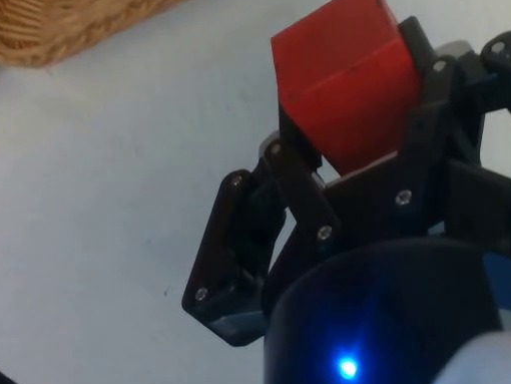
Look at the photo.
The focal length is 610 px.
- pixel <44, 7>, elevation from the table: 3.4cm
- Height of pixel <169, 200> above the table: 0.0cm
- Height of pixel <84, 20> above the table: 5.8cm
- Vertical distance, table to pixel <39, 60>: 6.8cm
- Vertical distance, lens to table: 38.0cm
